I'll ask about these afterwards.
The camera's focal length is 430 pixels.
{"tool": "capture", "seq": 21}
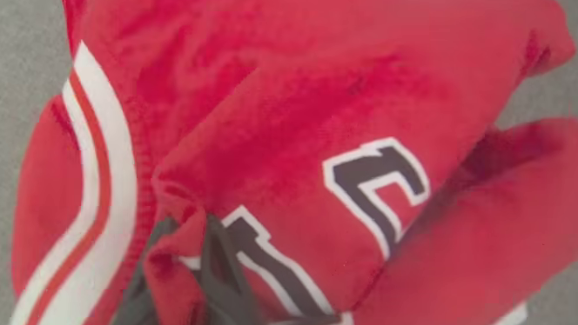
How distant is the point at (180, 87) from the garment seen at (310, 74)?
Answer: ~4.0 cm.
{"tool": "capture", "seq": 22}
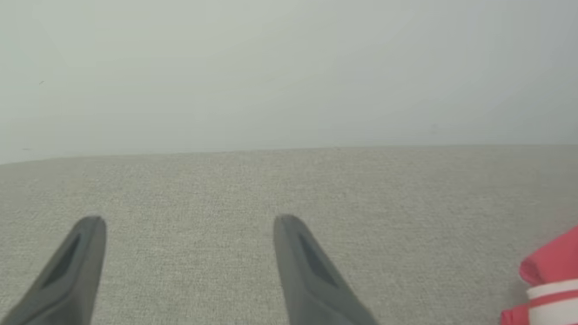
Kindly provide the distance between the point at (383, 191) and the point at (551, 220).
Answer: ~11.6 cm.
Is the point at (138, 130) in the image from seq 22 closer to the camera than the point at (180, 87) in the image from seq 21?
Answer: Nope.
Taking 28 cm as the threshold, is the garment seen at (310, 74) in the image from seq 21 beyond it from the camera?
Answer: Nope.
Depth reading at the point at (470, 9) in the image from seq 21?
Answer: ~14.5 cm.
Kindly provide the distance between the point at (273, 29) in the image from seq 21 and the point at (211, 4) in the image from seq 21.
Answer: ~2.3 cm.
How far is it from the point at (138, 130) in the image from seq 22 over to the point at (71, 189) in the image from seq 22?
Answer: ~27.1 cm.
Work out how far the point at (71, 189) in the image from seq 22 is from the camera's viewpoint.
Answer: ~37.7 cm.
